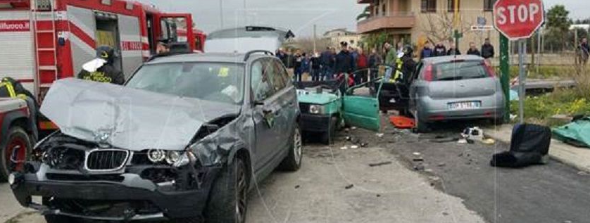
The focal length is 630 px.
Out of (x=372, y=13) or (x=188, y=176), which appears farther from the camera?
(x=372, y=13)

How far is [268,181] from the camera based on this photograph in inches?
305

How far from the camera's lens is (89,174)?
4920 mm

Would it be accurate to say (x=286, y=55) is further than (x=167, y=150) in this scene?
Yes

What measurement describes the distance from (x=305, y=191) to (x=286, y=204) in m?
0.64

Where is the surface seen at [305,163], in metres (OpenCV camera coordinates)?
(0.15, 0.74, 9.05)

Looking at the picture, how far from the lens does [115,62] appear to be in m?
12.4

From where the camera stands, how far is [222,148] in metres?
5.26

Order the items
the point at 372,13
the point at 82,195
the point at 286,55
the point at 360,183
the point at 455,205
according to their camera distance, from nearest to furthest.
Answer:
1. the point at 82,195
2. the point at 455,205
3. the point at 360,183
4. the point at 286,55
5. the point at 372,13

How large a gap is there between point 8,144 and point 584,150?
7880 mm

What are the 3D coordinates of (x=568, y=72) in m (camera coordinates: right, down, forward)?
(6.48, -0.92, 14.92)

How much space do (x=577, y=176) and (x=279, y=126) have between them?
3718mm

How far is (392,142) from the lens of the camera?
1107 centimetres

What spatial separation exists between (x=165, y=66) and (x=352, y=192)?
2.55 metres

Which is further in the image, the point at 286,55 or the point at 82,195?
the point at 286,55

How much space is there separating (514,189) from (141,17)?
370 inches

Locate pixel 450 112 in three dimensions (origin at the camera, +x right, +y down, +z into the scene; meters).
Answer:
(2.84, 0.01, 11.48)

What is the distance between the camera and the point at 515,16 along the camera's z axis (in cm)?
970

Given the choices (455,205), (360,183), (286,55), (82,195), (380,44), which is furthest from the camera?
(380,44)

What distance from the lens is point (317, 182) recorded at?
25.4 feet

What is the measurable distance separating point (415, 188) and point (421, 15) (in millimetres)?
51740

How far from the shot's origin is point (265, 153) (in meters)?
6.56

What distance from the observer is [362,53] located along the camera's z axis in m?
24.6
